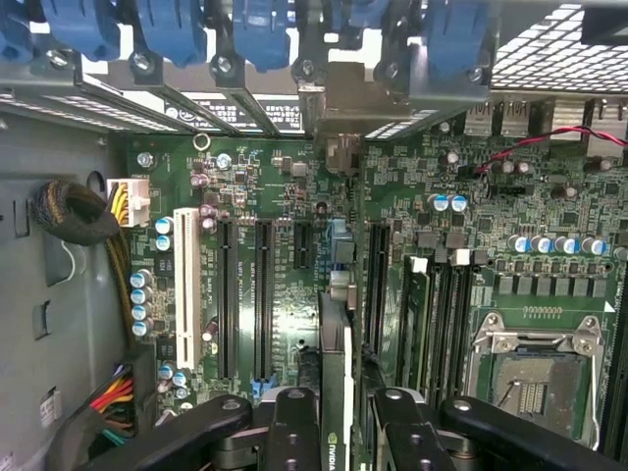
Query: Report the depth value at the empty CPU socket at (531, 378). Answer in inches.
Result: Approximately 8.7 inches.
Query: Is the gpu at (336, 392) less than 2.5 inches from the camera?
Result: No.
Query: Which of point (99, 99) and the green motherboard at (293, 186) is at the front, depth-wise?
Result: Point (99, 99).
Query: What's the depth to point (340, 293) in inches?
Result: Approximately 5.8 inches.
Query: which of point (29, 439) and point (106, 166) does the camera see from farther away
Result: Point (106, 166).
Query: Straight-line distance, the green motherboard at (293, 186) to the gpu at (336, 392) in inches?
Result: Approximately 4.3 inches.
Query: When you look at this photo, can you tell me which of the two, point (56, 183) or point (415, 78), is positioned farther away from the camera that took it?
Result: Point (56, 183).
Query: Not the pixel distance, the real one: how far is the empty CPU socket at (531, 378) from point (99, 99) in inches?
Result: Approximately 9.8 inches.
